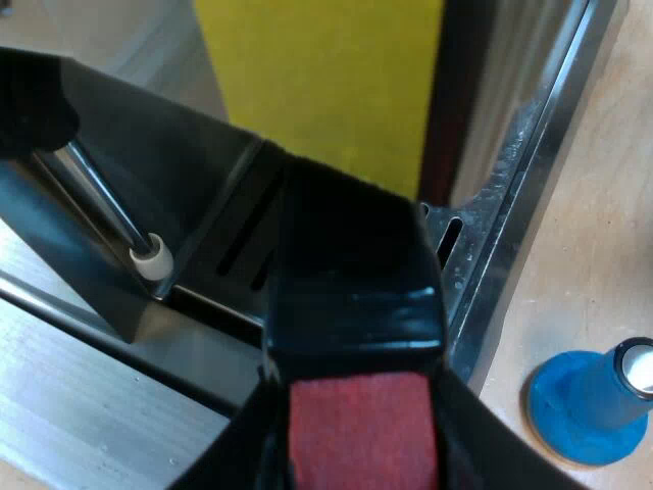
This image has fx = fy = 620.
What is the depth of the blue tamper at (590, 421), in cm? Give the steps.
Physical size ≈ 4.9 cm
Opposite edges: (590, 352), (590, 463)
Size in pixels = 463 − 352 = 111 px
Distance = focal length × physical size ÷ size in pixels = 620 × 4.9 ÷ 111 = 27.4 cm
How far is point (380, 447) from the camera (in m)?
0.08
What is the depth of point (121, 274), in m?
0.23
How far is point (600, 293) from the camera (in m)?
0.31
